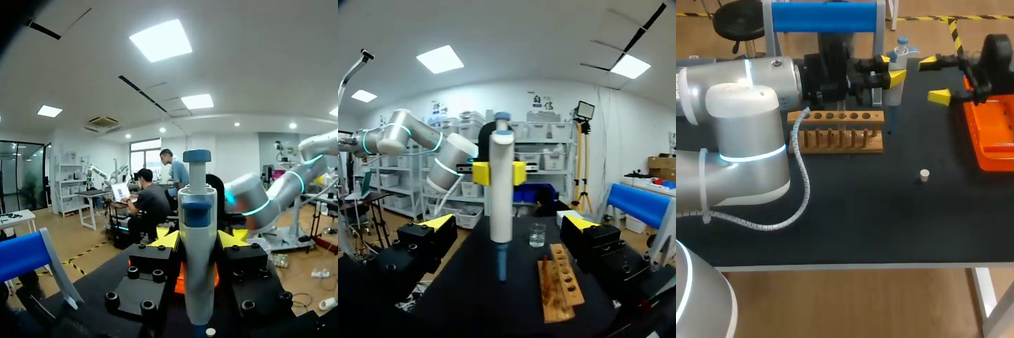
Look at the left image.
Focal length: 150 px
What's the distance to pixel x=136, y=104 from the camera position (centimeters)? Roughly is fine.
305 centimeters.
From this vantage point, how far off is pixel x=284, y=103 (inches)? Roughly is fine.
91 inches.
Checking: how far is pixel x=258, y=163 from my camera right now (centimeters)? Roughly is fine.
453 centimeters.
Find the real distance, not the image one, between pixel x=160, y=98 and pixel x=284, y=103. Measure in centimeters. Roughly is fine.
272 centimeters.
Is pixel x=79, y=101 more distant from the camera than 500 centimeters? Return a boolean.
False
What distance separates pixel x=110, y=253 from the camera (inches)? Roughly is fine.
73 inches.
